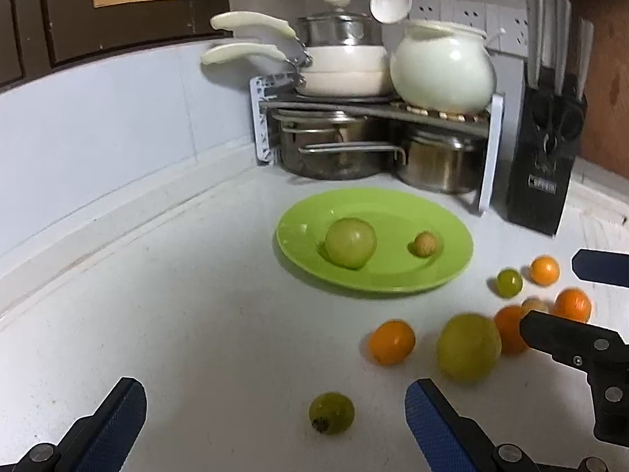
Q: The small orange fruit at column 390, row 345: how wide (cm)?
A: 3.6cm
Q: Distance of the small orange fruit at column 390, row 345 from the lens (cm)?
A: 23.5cm
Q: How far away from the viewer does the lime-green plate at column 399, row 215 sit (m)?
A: 0.421m
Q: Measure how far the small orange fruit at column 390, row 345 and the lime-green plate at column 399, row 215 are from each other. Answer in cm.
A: 24.1cm
